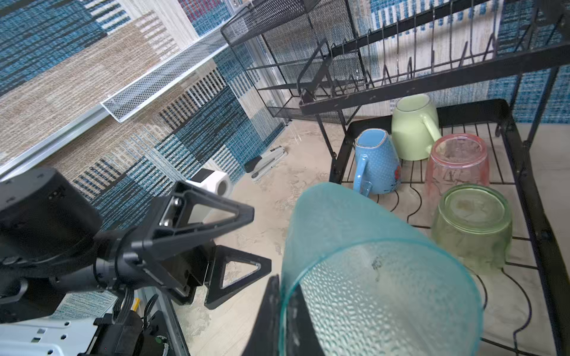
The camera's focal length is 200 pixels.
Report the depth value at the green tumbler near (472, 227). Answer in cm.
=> about 23 centimeters
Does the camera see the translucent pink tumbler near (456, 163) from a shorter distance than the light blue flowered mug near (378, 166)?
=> yes
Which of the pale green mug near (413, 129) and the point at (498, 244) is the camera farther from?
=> the pale green mug near (413, 129)
